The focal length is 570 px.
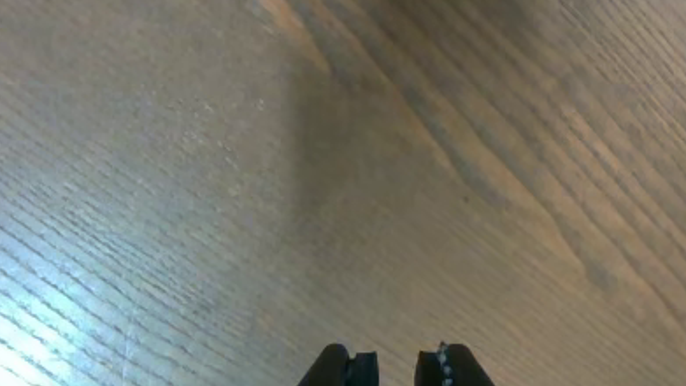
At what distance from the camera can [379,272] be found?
0.26 metres

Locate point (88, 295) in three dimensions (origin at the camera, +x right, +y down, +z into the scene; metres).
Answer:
(-0.097, 0.039, 0.231)

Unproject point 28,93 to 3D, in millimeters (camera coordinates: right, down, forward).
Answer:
(-117, -37, 223)

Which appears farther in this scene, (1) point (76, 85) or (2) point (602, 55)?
(2) point (602, 55)

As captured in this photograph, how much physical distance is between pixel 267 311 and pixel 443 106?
119 millimetres

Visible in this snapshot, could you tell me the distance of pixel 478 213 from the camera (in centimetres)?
26.5

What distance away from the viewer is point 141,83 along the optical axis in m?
0.23

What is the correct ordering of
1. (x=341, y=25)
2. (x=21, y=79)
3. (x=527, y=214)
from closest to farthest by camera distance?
(x=21, y=79) < (x=341, y=25) < (x=527, y=214)

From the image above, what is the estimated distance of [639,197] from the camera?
286mm

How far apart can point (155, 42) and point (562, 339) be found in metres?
0.23

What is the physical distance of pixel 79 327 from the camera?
23.0 centimetres

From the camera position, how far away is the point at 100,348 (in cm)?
23.2

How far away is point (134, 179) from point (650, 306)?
0.851 feet

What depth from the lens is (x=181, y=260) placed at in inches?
9.35

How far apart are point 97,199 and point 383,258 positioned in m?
0.12

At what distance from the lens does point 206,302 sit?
24.0 cm

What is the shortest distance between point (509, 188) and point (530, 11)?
0.286 feet

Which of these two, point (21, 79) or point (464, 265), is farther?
point (464, 265)

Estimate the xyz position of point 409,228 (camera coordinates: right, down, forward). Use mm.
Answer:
(31, 16, 258)

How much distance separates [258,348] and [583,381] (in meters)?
0.16

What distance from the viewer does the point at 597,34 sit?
0.28 metres

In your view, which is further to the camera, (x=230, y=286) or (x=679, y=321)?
(x=679, y=321)

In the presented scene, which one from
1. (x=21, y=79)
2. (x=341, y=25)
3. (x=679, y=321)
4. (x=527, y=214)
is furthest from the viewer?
(x=679, y=321)
